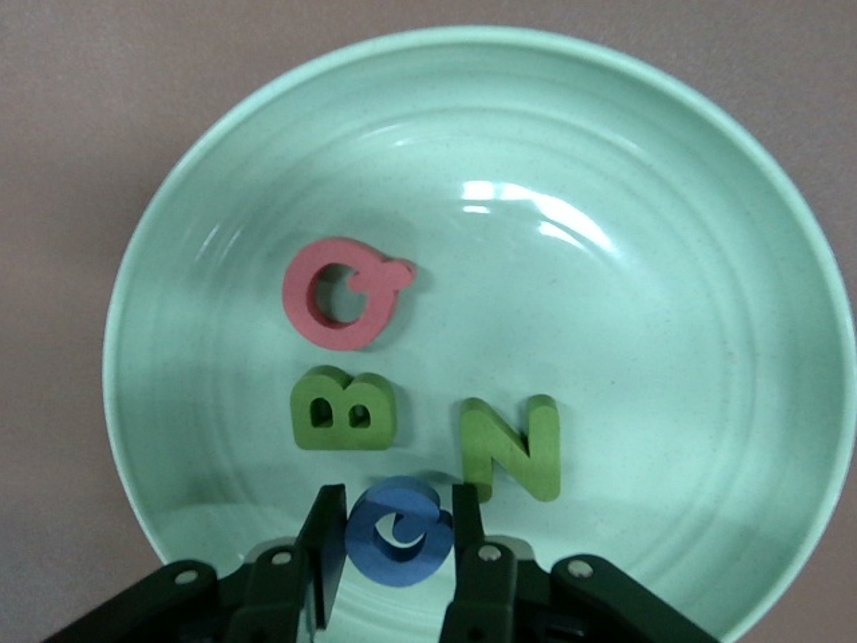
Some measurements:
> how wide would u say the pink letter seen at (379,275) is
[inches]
1.3 in
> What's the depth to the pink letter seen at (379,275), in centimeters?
14.3 cm
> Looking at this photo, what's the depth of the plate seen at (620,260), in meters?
0.143 m
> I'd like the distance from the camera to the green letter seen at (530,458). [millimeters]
151 mm
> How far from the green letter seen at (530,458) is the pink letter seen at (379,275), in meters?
0.069 m
